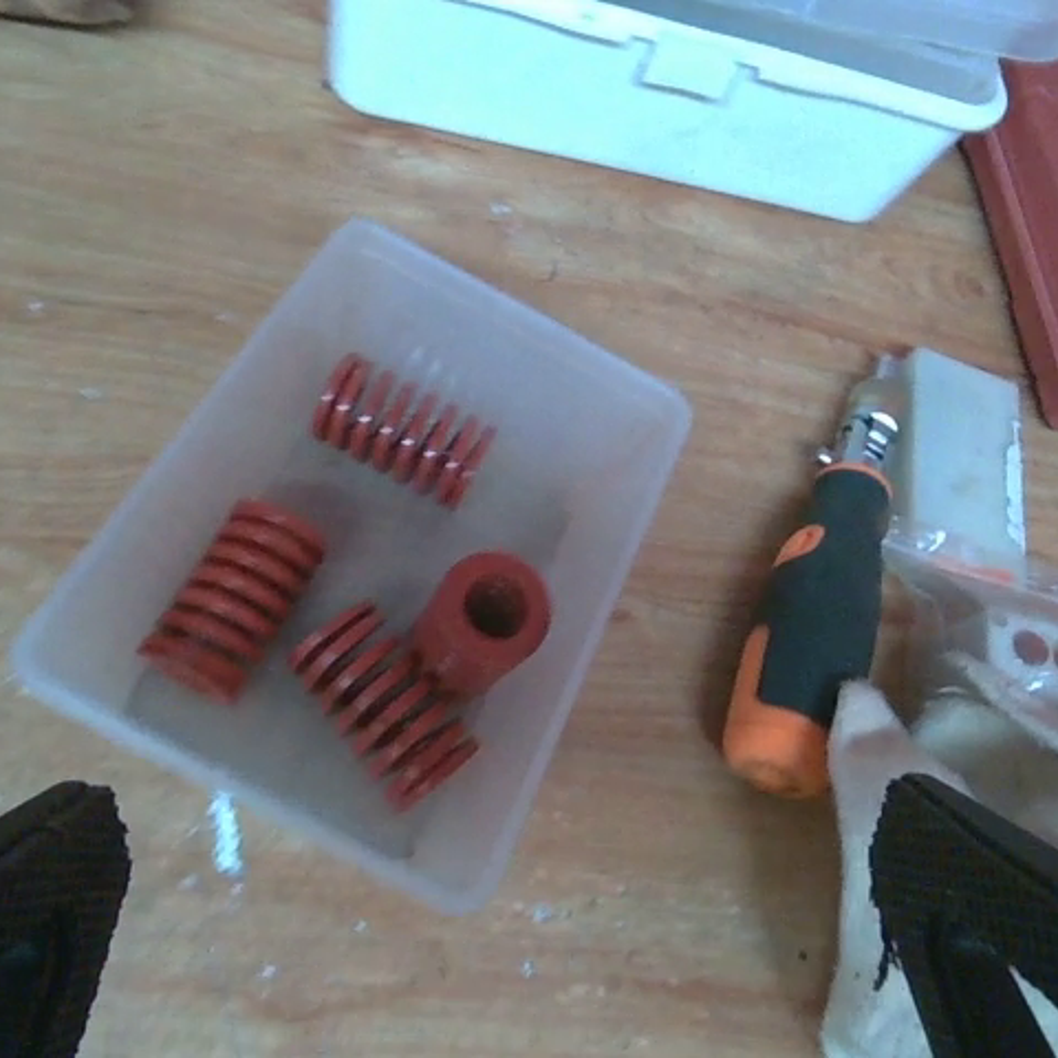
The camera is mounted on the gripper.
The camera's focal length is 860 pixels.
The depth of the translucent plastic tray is 245 mm.
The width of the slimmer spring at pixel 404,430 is 28 mm.
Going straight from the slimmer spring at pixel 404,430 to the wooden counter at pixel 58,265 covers 133 mm.
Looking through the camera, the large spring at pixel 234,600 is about 222 mm away.
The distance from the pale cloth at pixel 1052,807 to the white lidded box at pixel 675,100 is 266 mm.
